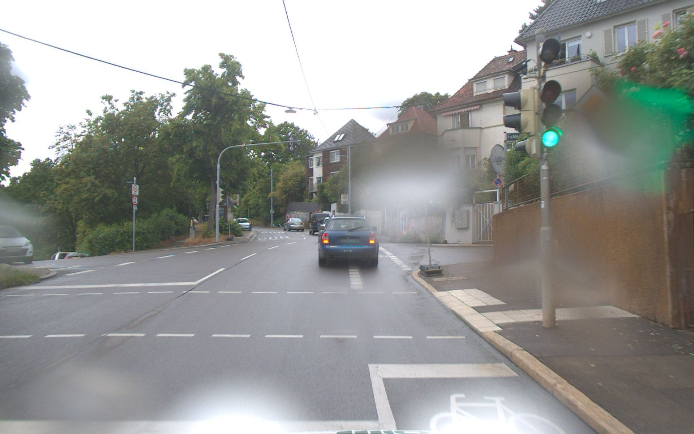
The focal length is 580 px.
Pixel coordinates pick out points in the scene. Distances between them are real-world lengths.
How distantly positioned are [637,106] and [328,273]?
28.6 ft

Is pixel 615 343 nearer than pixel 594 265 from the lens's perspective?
Yes

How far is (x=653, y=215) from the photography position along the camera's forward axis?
25.4 ft

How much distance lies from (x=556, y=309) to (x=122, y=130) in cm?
3420

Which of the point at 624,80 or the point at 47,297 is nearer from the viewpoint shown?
the point at 624,80

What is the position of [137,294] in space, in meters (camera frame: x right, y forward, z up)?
(-4.08, 11.10, -1.46)

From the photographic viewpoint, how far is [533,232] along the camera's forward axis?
41.1ft

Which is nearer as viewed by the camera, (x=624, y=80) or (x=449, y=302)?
(x=624, y=80)

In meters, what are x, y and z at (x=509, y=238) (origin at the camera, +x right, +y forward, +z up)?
(3.89, 14.53, -0.60)

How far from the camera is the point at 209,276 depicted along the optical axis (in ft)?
45.9

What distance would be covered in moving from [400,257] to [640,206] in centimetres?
1161

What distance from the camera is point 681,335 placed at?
6.77 meters

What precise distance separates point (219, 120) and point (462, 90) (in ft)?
77.2

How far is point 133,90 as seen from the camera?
39523 mm

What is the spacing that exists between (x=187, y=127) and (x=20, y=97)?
23.1 meters

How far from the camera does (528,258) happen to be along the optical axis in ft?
42.3

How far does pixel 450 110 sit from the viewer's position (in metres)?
50.3

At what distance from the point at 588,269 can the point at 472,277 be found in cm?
339

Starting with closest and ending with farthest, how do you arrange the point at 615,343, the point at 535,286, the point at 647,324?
the point at 615,343 < the point at 647,324 < the point at 535,286

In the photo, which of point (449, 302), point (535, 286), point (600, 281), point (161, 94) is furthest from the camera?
point (161, 94)

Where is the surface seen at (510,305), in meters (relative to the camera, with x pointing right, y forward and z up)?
(2.44, 9.03, -1.35)

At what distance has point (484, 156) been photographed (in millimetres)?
47771

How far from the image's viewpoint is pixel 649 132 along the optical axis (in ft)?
28.2
